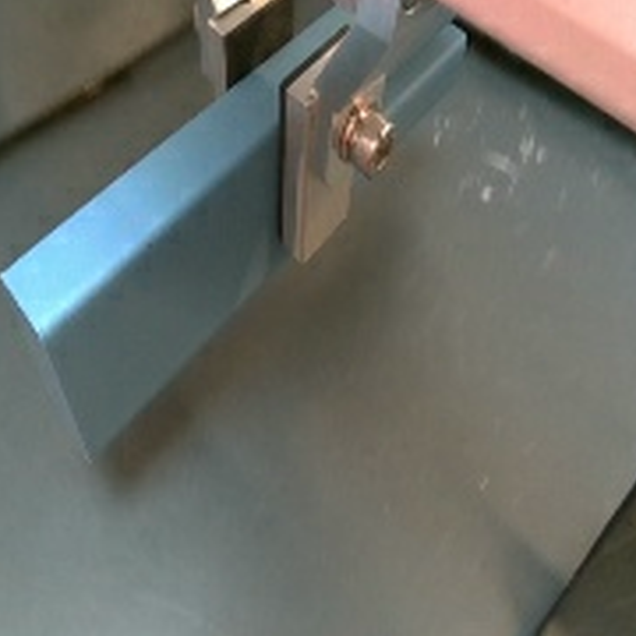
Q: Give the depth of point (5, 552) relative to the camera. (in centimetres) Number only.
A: 13.2
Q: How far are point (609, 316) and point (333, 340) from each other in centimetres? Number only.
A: 8.9
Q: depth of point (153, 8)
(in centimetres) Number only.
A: 22.6
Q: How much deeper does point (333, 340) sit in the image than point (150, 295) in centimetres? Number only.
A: 5.7
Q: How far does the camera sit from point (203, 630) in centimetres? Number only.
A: 12.9
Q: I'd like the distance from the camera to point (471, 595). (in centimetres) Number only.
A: 14.0
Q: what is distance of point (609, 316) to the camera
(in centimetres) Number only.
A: 18.7
